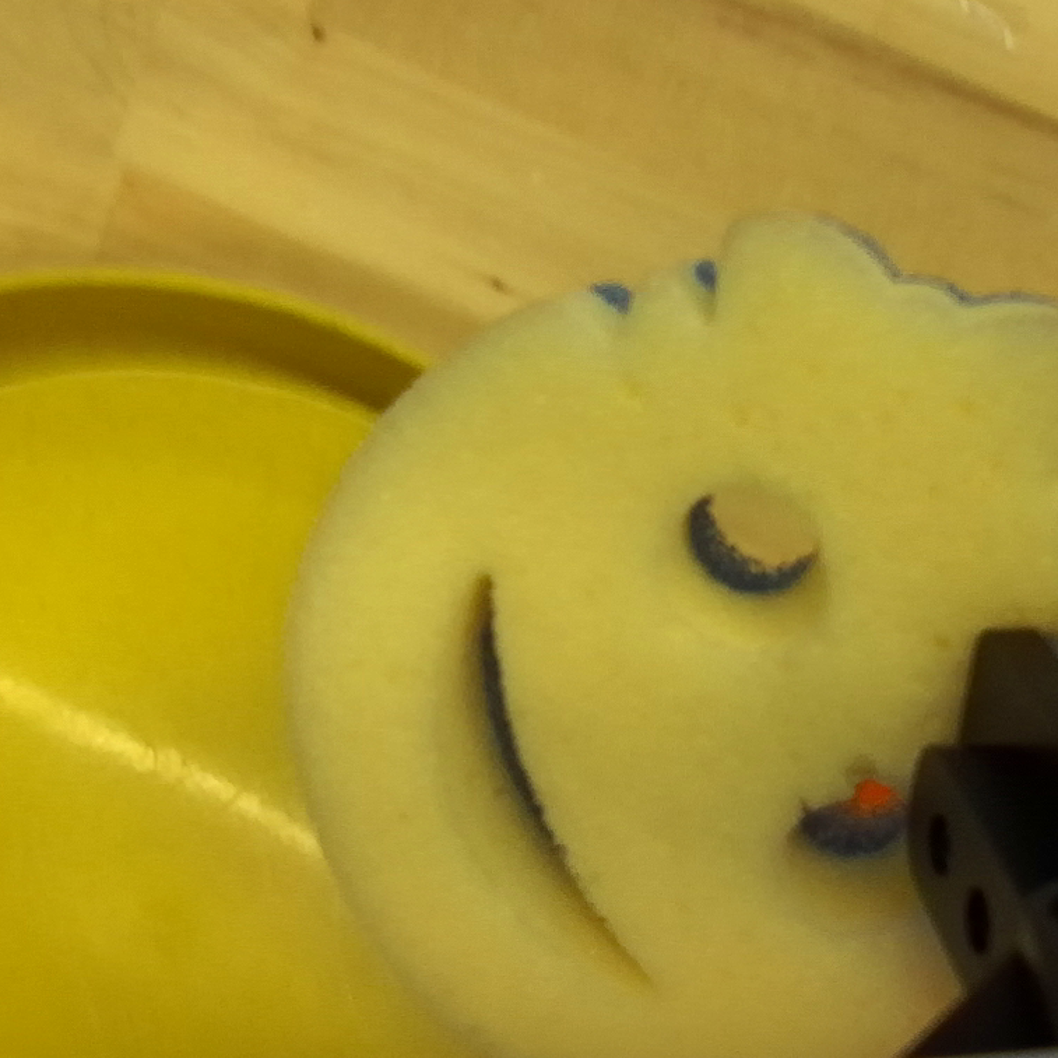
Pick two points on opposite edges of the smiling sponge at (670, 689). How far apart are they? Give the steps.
True size ≈ 10.0 cm
Opposite edges: (480, 1052), (894, 265)
Size in pixels = √((894 − 480)² + (1052 − 265)²) = 889 px
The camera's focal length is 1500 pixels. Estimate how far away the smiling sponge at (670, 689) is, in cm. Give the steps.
Depth = focal length × true size ÷ size in pixels = 1500 × 10.0 ÷ 889 = 16.9 cm
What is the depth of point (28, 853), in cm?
30.0
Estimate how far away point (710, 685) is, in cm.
16.1
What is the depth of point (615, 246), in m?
0.267
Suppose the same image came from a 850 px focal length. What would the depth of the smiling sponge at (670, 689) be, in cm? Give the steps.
Depth = focal length × true size ÷ size in pixels = 850 × 10.0 ÷ 889 = 9.6 cm
